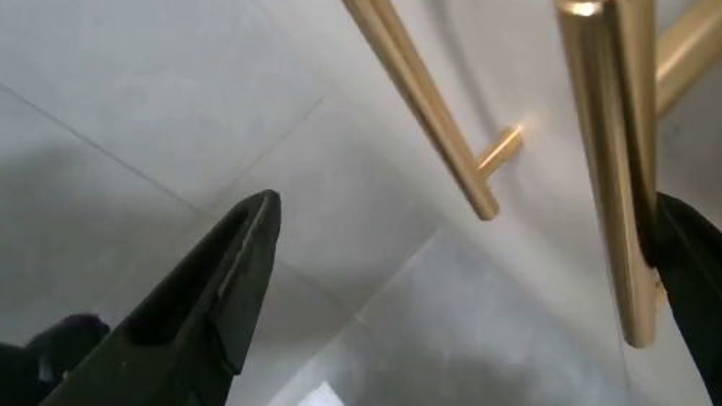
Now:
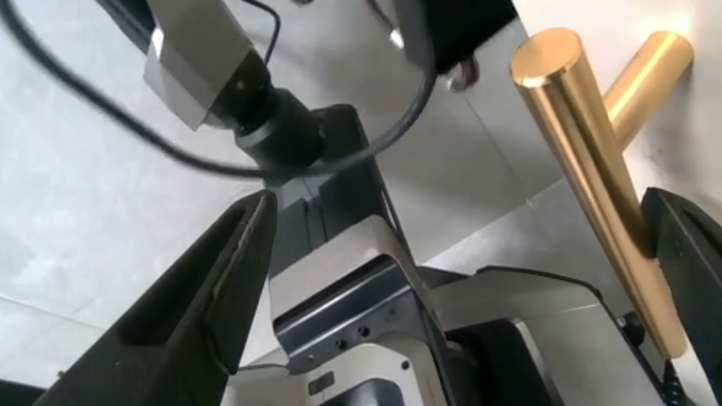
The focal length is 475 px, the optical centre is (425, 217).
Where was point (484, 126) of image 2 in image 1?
[285, 271]
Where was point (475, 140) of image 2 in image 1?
[280, 287]
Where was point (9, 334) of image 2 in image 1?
out of view
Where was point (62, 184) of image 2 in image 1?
out of view
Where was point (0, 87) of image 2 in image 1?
out of view
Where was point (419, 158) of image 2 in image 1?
hidden
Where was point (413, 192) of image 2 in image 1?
hidden
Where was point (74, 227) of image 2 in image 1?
out of view
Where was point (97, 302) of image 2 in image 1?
out of view
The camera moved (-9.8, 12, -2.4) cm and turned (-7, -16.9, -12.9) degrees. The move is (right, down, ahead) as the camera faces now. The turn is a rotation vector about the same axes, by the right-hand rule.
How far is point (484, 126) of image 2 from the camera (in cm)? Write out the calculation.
Match in image 1: (285, 271)
Lens distortion: small
Without the rotation = (285, 271) rotated by (7, 16.9, 12.9) degrees = (427, 196)
Parallax in y = 196 - 126 = 70 px
Pixels from centre = 196 - 217 = -21 px
Depth = (focal length * move down - pixels from centre * move ahead) / parallax = (475 * 12 - (-21) * (-2.4)) / 70 = (5700 - 50.4) / 70 = 5649.6 / 70 = 80.7 cm
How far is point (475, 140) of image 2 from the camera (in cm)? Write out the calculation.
Match in image 1: (280, 287)
Lens distortion: small
Without the rotation = (280, 287) rotated by (7, 16.9, 12.9) degrees = (419, 210)
Parallax in y = 210 - 140 = 70 px
Pixels from centre = 210 - 217 = -7 px
Depth = (focal length * move down - pixels from centre * move ahead) / parallax = (475 * 12 - (-7) * (-2.4)) / 70 = (5700 - 16.8) / 70 = 5683.2 / 70 = 81.2 cm
